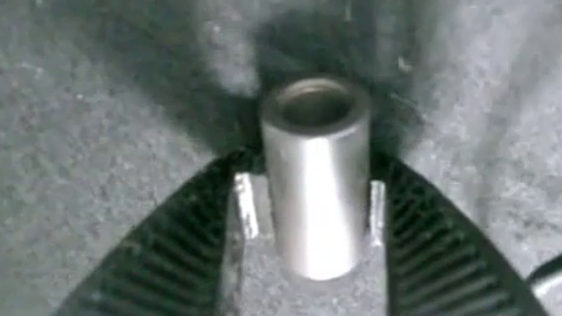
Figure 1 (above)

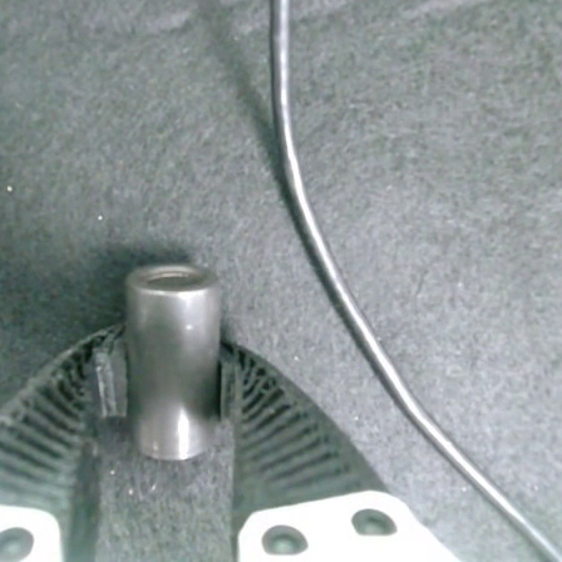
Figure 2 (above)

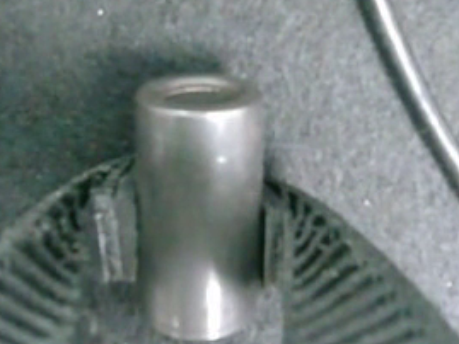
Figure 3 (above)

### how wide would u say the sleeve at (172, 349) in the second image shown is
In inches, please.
0.7 inches

